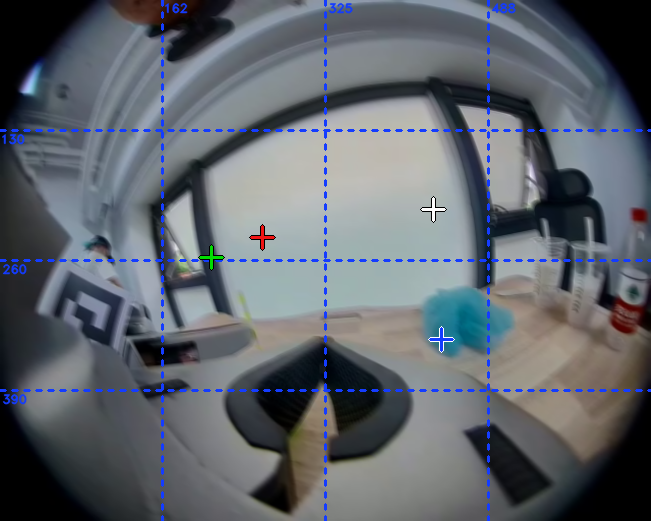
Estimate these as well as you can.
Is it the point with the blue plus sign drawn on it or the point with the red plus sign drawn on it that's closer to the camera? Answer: The point with the blue plus sign drawn on it is nearer the lens.
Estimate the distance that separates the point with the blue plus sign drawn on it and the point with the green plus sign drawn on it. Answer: Just about 120.8 centimeters.
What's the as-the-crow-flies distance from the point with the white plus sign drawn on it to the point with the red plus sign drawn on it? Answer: Roughly 92.3 centimeters in a straight line.
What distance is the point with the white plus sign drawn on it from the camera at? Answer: Around 64.5 centimeters.
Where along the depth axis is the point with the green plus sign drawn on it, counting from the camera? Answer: Roughly 90.5 centimeters.
